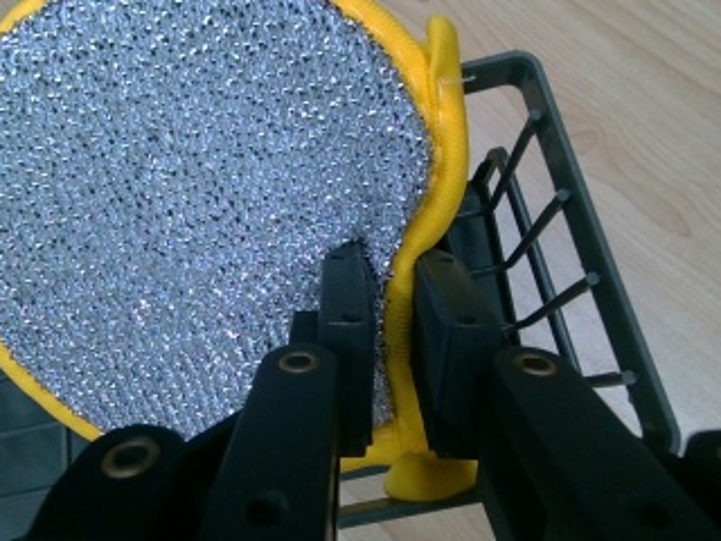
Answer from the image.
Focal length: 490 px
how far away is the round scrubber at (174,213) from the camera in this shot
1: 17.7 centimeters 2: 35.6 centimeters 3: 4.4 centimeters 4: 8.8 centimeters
4
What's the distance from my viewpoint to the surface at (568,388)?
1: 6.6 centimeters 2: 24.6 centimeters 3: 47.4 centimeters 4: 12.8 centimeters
1
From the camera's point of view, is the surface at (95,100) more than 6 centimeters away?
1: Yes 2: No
1
